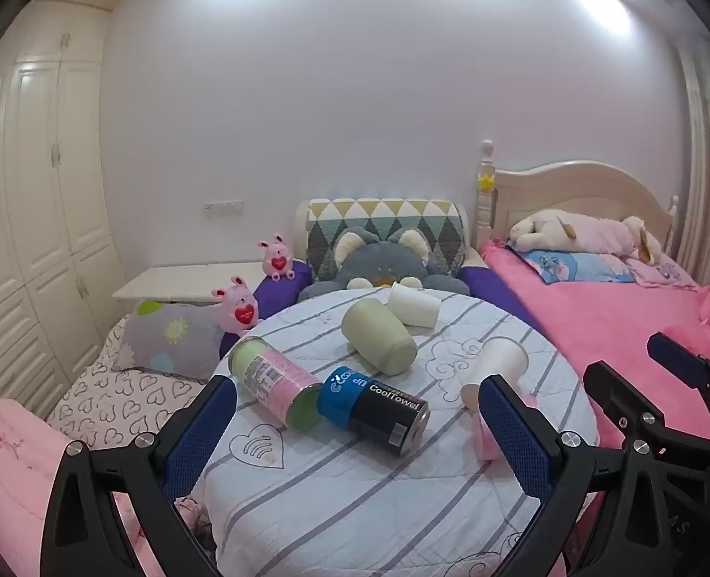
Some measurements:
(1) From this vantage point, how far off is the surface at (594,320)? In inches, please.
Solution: Roughly 27.8in from the viewpoint.
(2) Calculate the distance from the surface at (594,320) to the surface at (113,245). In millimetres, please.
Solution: About 2538mm.
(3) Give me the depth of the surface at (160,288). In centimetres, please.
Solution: About 123.8cm.
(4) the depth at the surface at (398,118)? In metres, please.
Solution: Maybe 1.123m.
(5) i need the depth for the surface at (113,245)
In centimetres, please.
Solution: Looks like 145.5cm.
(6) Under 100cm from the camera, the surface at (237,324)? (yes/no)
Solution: Yes
